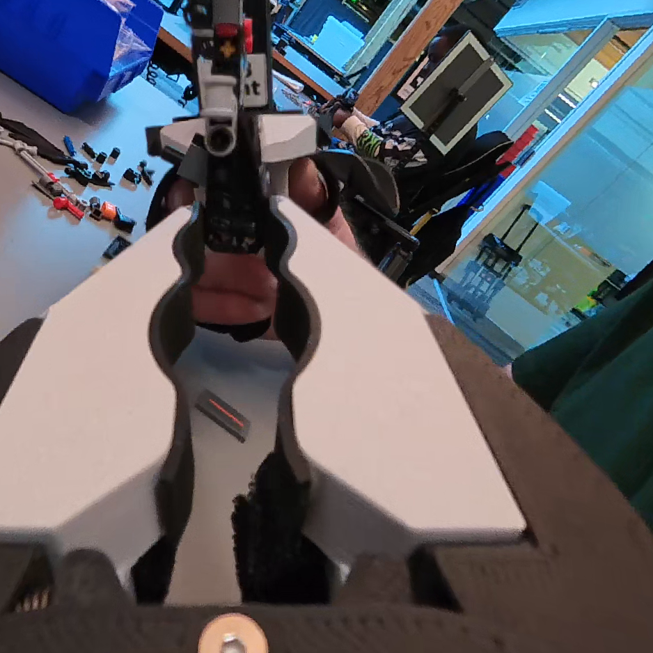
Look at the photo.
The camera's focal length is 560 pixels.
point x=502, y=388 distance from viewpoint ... 0.09 m
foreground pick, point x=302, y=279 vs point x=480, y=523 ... point x=480, y=523
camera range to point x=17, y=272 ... 0.27 m
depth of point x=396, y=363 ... 0.09 m
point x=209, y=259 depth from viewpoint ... 0.29 m
